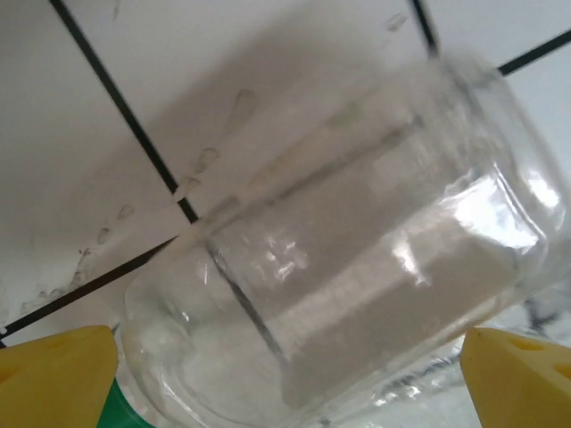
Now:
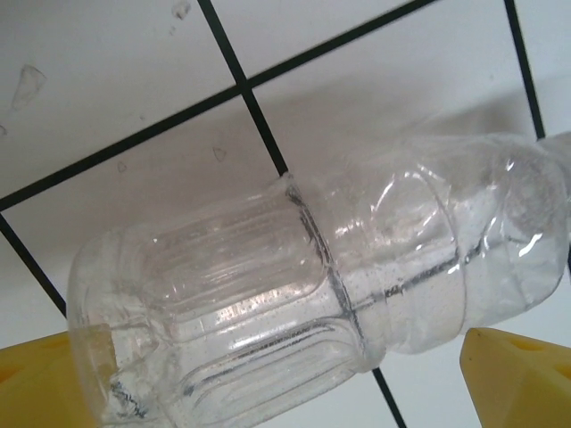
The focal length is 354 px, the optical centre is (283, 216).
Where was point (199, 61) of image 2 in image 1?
[408, 76]
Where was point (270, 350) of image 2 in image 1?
hidden
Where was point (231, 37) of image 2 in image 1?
[442, 49]
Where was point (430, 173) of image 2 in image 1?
out of view
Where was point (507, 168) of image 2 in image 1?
out of view
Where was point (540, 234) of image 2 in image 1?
out of view
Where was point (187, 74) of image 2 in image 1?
[395, 89]
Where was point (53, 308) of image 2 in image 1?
[248, 320]
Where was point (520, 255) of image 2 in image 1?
out of view
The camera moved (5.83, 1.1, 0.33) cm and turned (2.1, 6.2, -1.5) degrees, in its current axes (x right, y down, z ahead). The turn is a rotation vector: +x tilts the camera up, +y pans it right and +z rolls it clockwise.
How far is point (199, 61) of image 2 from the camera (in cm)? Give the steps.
Same point in image 1: (408, 76)
Lens distortion: small
With the camera's turn undone = (408, 76) rotated by (-2.1, -6.2, 1.5) degrees = (368, 98)
Shift in x = 368 - 199 = 169 px
Pixels from centre = 368 - 283 = 85 px
Depth = (focal length · move right - pixels from centre · move ahead) / shift = (354 · 5.83 - 85 · 0.33) / 169 = (2063.82 - 28.05) / 169 = 2035.77 / 169 = 12.0 cm
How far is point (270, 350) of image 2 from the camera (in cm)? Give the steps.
Same point in image 1: hidden, so can't triangulate
Depth ≈ 12.6 cm
